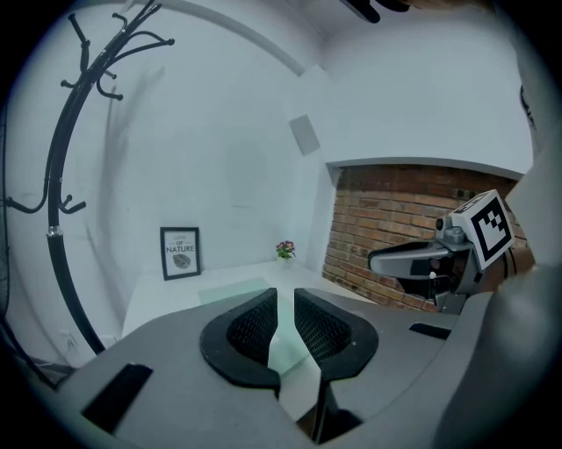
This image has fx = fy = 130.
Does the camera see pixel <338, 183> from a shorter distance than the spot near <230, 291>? nope
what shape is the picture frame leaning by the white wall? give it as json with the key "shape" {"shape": "rectangle"}
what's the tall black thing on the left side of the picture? it's a coat rack with curved hooks.
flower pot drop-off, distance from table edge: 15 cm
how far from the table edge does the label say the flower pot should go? the label says it should go 15 cm from the table edge.
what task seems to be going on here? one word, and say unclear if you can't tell unclear
